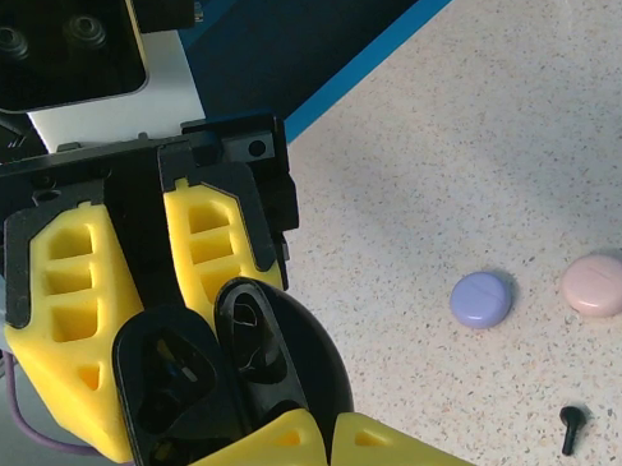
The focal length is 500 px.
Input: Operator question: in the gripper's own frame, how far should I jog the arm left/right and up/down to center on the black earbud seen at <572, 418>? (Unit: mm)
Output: right by 167 / down by 177
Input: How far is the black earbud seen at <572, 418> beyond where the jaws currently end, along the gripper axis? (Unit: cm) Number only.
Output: 18.5
